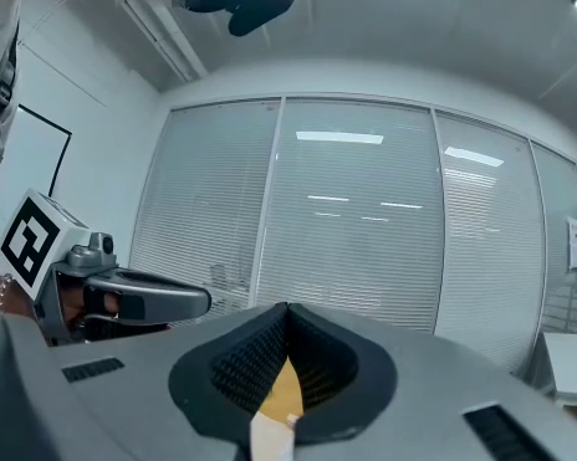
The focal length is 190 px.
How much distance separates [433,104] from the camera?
1006 mm

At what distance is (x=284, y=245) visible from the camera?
1.120m

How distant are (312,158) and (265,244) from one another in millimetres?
622

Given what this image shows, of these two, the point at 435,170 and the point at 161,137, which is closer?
the point at 435,170

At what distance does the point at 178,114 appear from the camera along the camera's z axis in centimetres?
139.1

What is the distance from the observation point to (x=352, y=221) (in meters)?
1.065

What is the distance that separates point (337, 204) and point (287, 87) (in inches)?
40.02

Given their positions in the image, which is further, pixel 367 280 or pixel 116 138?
pixel 116 138

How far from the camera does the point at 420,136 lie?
1.030 meters

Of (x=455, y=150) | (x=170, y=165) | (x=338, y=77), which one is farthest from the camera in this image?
(x=170, y=165)

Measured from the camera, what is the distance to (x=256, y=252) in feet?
3.739

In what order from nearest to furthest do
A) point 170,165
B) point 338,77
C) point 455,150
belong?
point 455,150 < point 338,77 < point 170,165

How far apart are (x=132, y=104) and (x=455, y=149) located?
9.018ft

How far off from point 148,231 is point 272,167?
1.118 m

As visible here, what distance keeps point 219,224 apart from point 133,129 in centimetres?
135.1

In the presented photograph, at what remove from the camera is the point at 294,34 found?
128.8 cm

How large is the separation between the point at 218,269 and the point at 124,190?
1212 millimetres

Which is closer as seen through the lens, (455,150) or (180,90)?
(455,150)

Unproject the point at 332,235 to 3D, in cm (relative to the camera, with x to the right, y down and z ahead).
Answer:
(25.6, 3.1, 107.8)

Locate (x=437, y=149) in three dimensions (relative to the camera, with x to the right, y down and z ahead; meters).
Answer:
(1.014, -0.517, 1.001)

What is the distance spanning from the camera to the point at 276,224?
1.138m

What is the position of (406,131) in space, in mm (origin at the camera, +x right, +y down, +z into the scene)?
(814, -660, 1051)

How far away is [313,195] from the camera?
1117 millimetres
